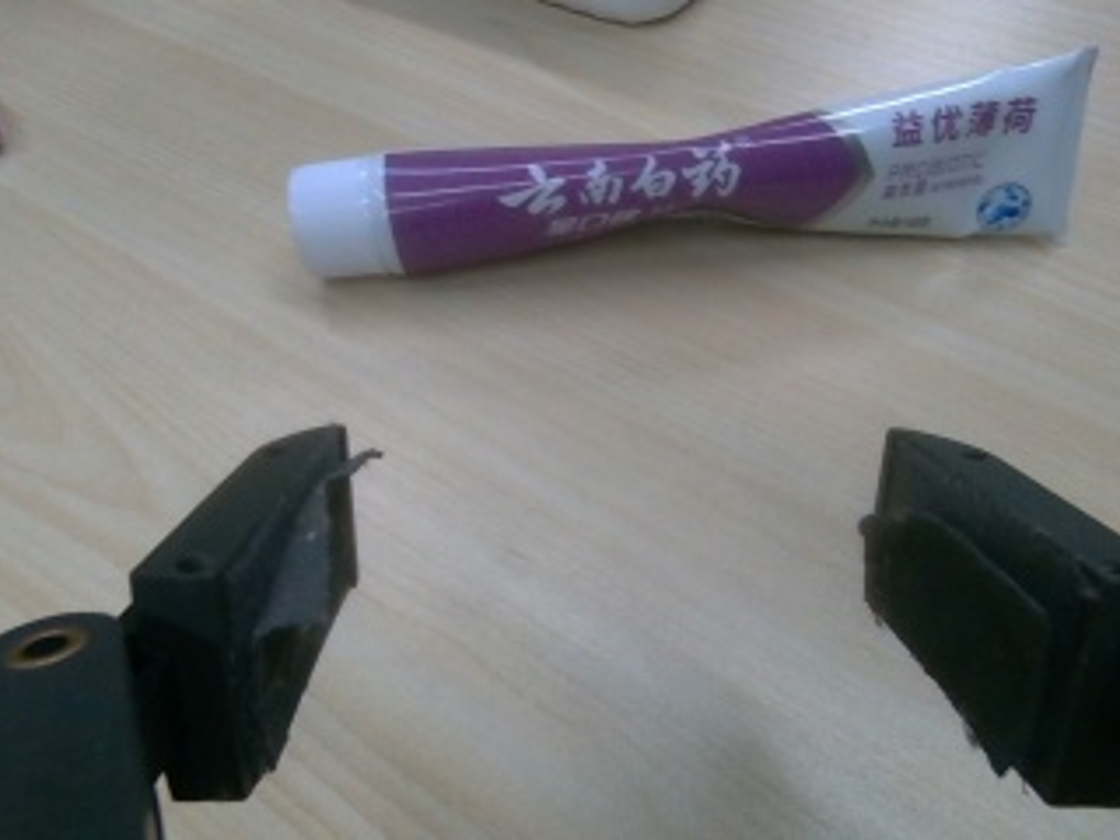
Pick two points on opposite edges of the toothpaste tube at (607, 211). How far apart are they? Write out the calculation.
Real size: about 18.5 cm
Opposite edges: (307, 256), (1076, 142)
Size in the image = sqrt((1076 - 307)^2 + (256 - 142)^2) = 777 px
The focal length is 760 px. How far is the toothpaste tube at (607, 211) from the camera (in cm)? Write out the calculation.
Depth = focal length * real size / size in the image = 760 * 18.5 / 777 = 18.1 cm
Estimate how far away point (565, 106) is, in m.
0.23
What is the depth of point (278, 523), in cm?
7.4
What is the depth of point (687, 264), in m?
0.19
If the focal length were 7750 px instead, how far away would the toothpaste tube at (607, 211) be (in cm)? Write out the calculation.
Depth = focal length * real size / size in the image = 7750 * 18.5 / 777 = 184.5 cm
